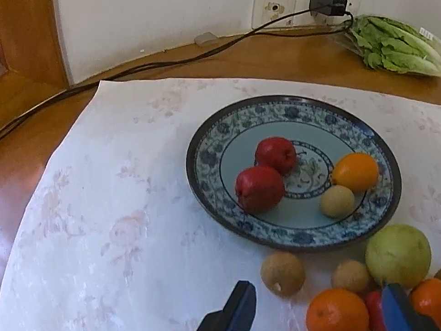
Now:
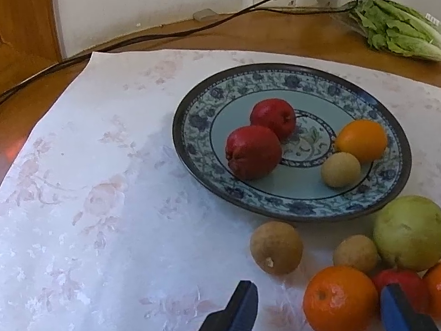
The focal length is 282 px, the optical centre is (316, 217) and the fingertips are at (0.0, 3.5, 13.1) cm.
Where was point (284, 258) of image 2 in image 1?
[289, 284]
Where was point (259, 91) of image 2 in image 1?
[261, 123]
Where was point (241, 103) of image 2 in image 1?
[246, 137]
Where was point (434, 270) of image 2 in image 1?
[418, 288]
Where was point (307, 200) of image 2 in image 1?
[308, 229]
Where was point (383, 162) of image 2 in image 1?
[376, 189]
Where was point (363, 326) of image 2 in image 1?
out of view
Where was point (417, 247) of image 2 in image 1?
[401, 272]
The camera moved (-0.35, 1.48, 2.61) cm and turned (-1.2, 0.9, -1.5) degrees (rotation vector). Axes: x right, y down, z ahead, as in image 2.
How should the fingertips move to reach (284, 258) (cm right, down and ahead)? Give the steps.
In image 1: (289, 284)
Lens distortion: too large to triangulate
Depth by eye ≈ 13.3 cm
Right of the camera = (x − centre x) × depth / focal length = (284 − 316) × 13.3 / 282 = -1.5 cm
Down from the camera = (y − centre y) × depth / focal length = (258 − 217) × 13.3 / 282 = 1.9 cm
Offset = (right, down, depth) − fingertips = (-1.5, 1.9, 13.3) − (0.0, 3.5, 13.1) = (-1.5, -1.6, 0.2) cm
Would closing now pinch that exact spot? maybe
